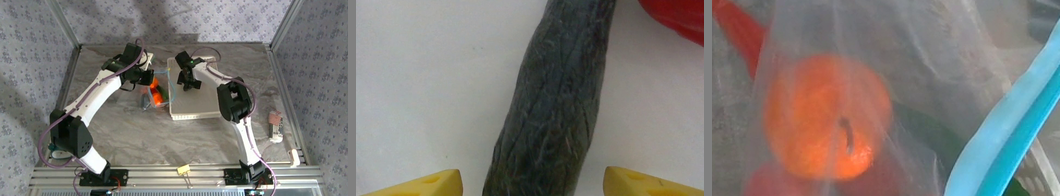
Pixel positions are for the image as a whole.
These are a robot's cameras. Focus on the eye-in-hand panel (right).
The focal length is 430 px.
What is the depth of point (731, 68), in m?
0.269
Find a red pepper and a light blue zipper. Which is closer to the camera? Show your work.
Red pepper: pixel (735, 27), depth ≈ 27.1 cm
Light blue zipper: pixel (1030, 126), depth ≈ 8.3 cm
Depths: 8.3 < 27.1
Closer to the camera: light blue zipper
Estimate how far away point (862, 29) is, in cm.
28.1
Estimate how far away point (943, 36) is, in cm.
27.4
